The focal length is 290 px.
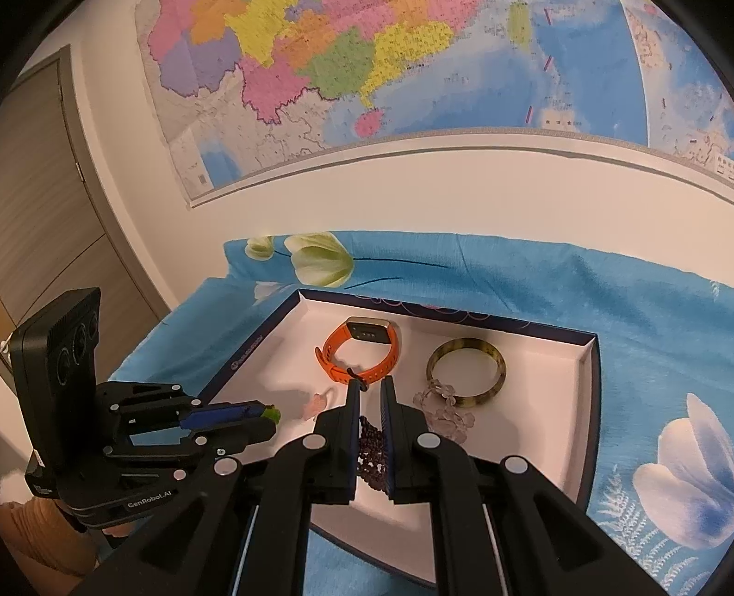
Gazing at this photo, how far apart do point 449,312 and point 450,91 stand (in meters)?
0.201

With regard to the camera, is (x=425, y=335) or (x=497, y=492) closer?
(x=497, y=492)

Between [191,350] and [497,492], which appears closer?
[497,492]

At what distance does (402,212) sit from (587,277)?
210 mm

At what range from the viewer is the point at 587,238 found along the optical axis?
20.9 centimetres

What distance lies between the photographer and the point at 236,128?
341mm

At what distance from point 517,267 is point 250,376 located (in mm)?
281

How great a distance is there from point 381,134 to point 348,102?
53mm

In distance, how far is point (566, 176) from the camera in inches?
7.52

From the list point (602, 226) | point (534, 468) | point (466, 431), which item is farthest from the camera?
point (602, 226)

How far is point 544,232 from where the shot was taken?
235 millimetres

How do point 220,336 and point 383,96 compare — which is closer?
point 383,96

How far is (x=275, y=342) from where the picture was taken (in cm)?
28.5

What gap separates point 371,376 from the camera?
0.214 meters

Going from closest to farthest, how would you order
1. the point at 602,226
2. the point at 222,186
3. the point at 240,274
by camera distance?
the point at 602,226
the point at 222,186
the point at 240,274

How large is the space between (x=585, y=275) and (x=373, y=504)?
263 mm

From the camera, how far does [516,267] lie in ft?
0.816

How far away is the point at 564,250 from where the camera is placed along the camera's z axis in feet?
0.731

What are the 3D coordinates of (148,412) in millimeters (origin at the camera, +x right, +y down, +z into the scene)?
(-144, 72, 134)

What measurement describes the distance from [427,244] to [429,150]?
10.2cm

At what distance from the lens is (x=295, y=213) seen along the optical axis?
39.8cm

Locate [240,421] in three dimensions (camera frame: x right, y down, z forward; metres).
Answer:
(-0.076, 0.073, 0.147)

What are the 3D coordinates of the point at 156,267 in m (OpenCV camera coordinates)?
(-0.975, -0.159, 1.048)
